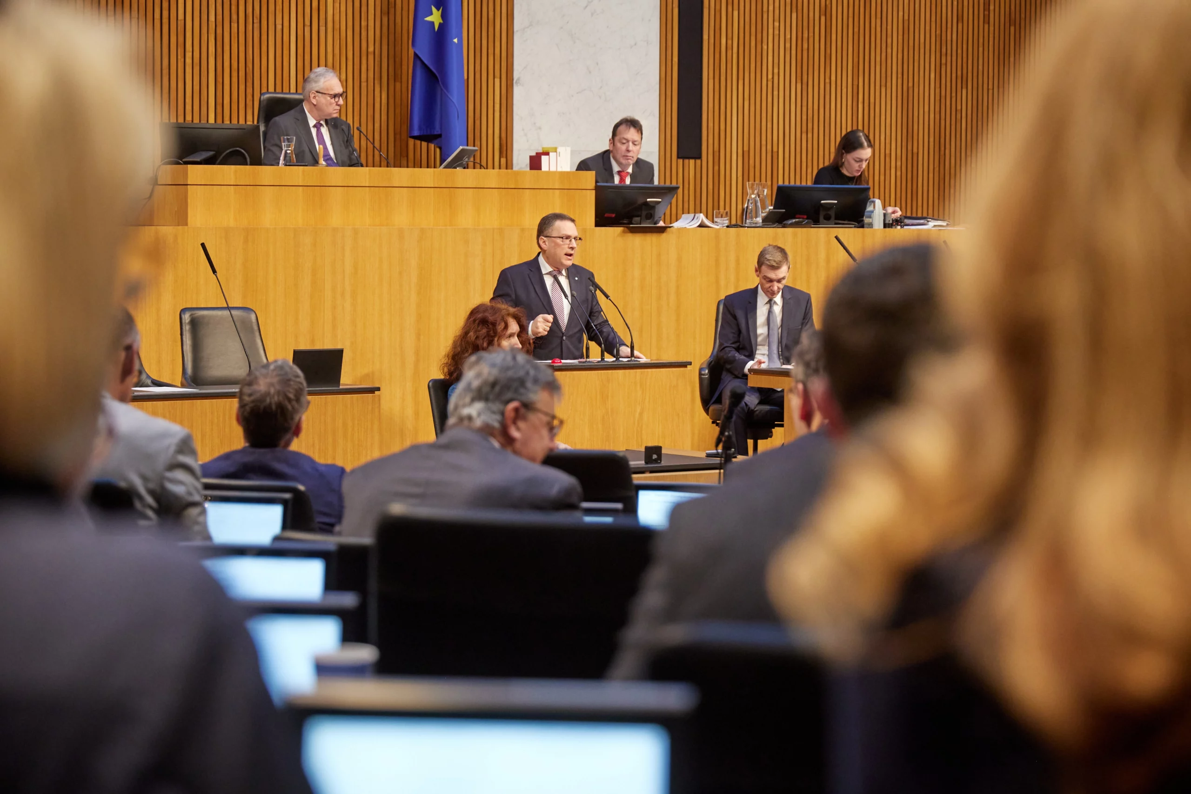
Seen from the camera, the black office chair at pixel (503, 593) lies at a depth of 4.3 m.
